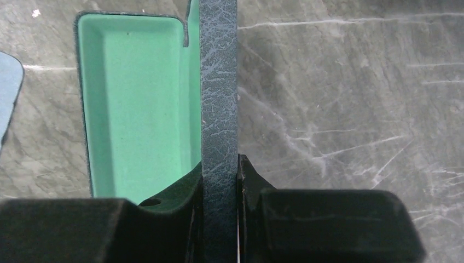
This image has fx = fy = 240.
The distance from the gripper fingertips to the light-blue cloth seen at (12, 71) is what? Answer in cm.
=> 15.3
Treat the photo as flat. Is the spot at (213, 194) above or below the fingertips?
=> below
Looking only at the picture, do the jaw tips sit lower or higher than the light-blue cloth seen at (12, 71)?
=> lower
